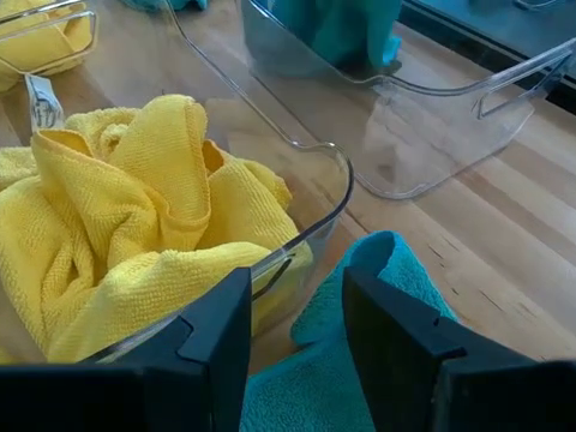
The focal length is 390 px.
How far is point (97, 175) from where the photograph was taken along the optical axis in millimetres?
207

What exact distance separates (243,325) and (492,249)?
9.81 inches

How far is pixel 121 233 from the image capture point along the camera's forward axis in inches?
8.29

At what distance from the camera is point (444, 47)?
1.405 ft

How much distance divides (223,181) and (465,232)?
0.18 meters

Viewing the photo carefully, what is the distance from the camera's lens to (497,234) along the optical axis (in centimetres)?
28.9

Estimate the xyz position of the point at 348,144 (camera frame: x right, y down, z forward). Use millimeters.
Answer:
(51, -61, 341)

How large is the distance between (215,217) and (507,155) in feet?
0.83

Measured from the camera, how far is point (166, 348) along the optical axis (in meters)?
0.06

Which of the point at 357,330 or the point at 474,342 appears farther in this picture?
the point at 357,330

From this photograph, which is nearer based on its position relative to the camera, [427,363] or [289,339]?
[427,363]

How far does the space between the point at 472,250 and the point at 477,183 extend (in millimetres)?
65

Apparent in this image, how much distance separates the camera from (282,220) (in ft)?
0.71

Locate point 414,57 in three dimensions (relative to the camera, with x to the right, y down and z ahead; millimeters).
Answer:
(132, -166, 418)

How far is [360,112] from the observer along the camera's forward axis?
36.6 centimetres

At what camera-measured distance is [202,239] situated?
0.22m

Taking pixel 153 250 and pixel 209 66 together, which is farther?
pixel 209 66
